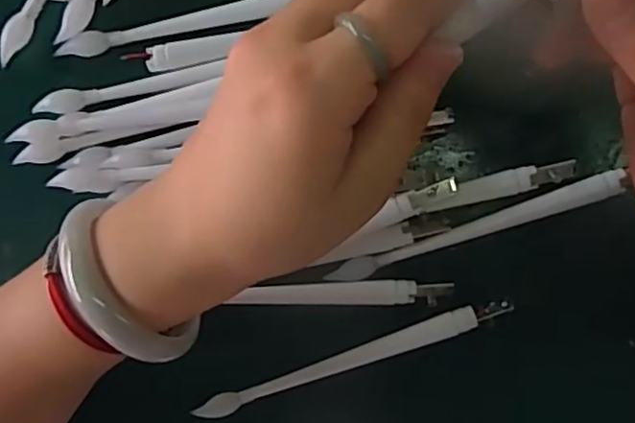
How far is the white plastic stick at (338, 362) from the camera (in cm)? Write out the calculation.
Opposite edges: (195, 417), (507, 304)
Actual span ≈ 16.1 cm
Span in the image = sqrt((507 - 195)^2 + (417 - 304)^2) = 332 px
Focal length ≈ 640 px
Distance = focal length * actual span / span in the image = 640 * 16.1 / 332 = 31.0 cm
